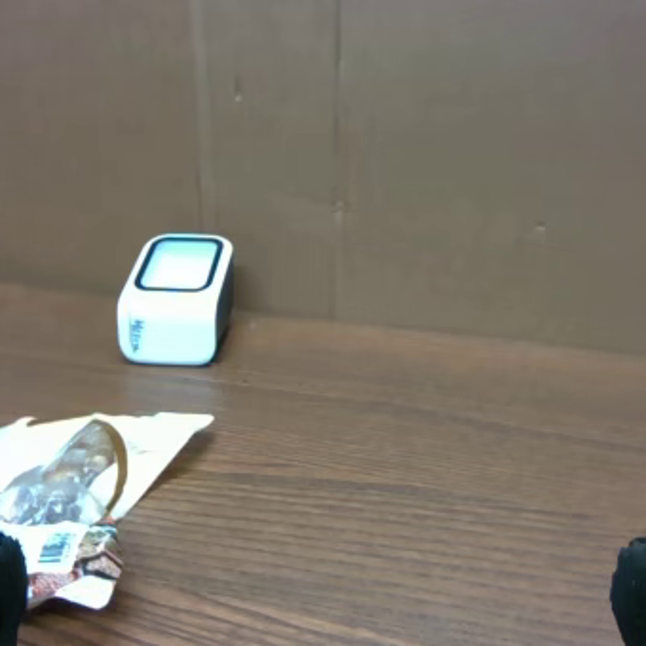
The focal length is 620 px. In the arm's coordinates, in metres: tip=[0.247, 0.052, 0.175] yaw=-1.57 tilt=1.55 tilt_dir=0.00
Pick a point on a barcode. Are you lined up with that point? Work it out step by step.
Barcode: at (56, 548)
Where the gripper would land if lowered straight down: below the image
Gap right in the image ≈ -0.131 m
Gap up in the image ≈ 0.158 m
Image right, in the arm's axes = (cos(yaw), sin(yaw)) = (cos(-1.57), sin(-1.57)) = (0.001, -1.000)
Image up, in the arm's axes = (-sin(yaw), cos(yaw)) = (1.000, 0.001)
Move = gap right × image right + gap up × image up = -0.131 × (0.001, -1.000) + 0.158 × (1.000, 0.001) = (0.158, 0.131) m
Goal = tip + move = (0.247, 0.052) + (0.158, 0.131) = (0.405, 0.183) m
Length of the move = √(0.158² + 0.131²) = 0.205 m
Lined up (within 0.02 m)? 0.205 ≥ 0.02, so no
